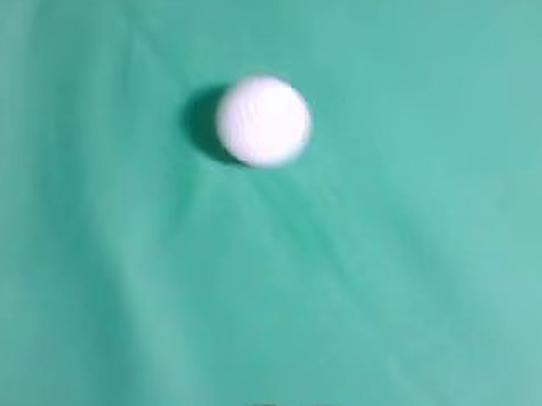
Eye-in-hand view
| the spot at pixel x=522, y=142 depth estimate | 39 cm |
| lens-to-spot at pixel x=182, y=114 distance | 42 cm |
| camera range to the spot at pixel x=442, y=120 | 40 cm |
